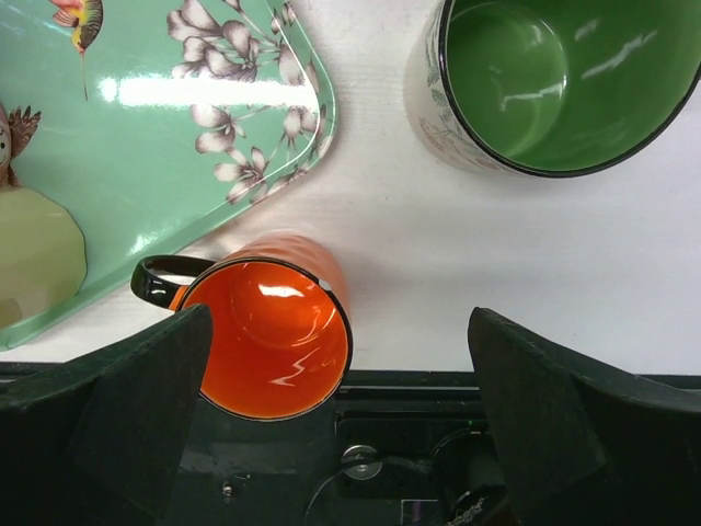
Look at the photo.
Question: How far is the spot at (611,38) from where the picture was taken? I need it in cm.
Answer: approx. 20.6 centimeters

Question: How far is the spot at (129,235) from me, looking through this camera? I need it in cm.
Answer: approx. 28.1 centimeters

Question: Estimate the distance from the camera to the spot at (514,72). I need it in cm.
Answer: approx. 25.5 centimeters

